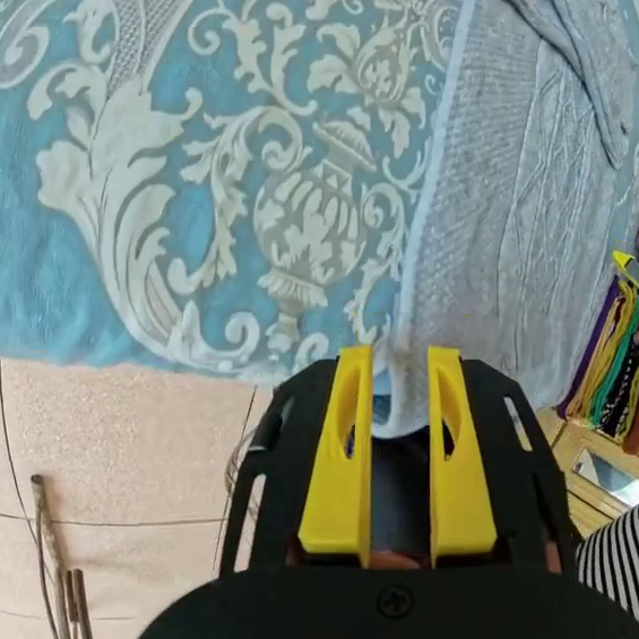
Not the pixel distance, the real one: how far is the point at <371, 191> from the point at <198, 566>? The direct distance between the point at <371, 191> and the point at <198, 566> works out to 1530 mm.
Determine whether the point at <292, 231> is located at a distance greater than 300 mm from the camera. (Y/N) N
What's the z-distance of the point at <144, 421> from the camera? From where the picture was taken, the point at <144, 421> is about 804 mm away.
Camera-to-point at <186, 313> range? The point at <186, 313> has a depth from the camera of 166 mm.
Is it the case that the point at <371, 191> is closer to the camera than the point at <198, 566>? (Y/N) Y
